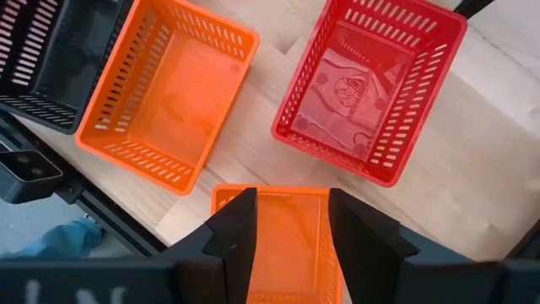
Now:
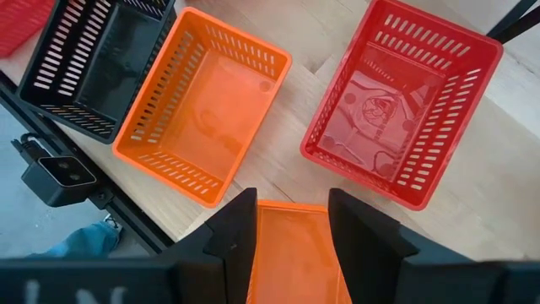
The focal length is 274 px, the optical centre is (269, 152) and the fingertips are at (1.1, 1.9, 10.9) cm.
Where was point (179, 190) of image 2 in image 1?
[150, 178]
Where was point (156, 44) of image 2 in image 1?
[116, 26]
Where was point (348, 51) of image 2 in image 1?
[315, 30]
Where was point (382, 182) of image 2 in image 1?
[356, 162]
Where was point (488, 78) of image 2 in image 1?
[453, 54]
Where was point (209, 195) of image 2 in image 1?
[181, 182]
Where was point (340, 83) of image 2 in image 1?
[310, 62]
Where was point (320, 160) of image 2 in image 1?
[292, 142]
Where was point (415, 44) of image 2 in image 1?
[384, 21]
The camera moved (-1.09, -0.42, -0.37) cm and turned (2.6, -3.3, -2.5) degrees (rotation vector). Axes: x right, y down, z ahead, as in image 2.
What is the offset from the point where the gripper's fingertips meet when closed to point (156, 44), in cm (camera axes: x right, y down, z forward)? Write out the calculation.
Match in image 1: (116, 26)
Lens distortion: small, but the point shifts too little to triangulate reliably
Depth by eye ≈ 26.1 cm
Right of the camera = (x - centre x) · depth / focal length = (156 - 269) · 26.1 / 274 = -10.8 cm
Down from the camera = (y - centre y) · depth / focal length = (44 - 152) · 26.1 / 274 = -10.3 cm
From the fingertips = (right, down, depth) - fingertips = (-10.8, -10.3, 26.1) - (1.1, 1.9, 10.9) = (-11.9, -12.2, 15.2) cm
Between the fingers? no
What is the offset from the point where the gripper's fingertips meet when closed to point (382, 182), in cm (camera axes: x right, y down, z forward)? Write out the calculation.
Match in image 1: (356, 162)
Lens distortion: small
Corrected for the turn = (356, 162) rotated by (-2.6, 3.3, 2.5) degrees = (373, 179)
Parallax in x = 373 - 382 = -9 px, too small to triangulate
Depth by eye ≈ 27.2 cm
Right of the camera = (x - centre x) · depth / focal length = (382 - 269) · 27.2 / 274 = 11.2 cm
Down from the camera = (y - centre y) · depth / focal length = (182 - 152) · 27.2 / 274 = 3.0 cm
From the fingertips = (right, down, depth) - fingertips = (11.2, 3.0, 27.2) - (1.1, 1.9, 10.9) = (10.1, 1.1, 16.3) cm
Between the fingers? no
